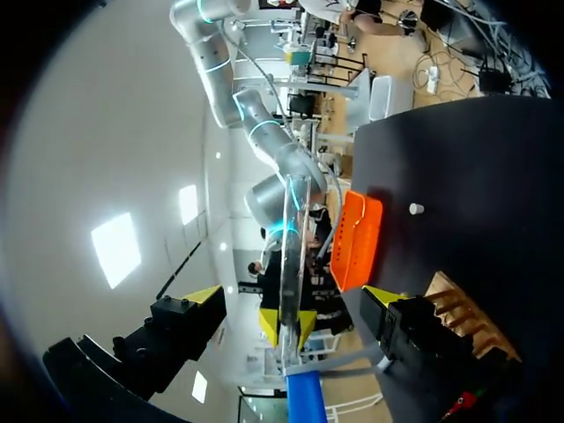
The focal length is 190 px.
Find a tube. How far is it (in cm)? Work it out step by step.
Position in the image: (288, 325)
Opposite edges: (281, 270), (303, 271)
Size in the image = sqrt((303 - 281)^2 + (271 - 270)^2) = 22 px
Physical size ≈ 1.9 cm
Depth = focal length * physical size / size in the image = 190 * 1.9 / 22 = 16.4 cm
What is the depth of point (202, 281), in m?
3.402
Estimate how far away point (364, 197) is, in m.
0.456
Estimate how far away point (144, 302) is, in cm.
153.3
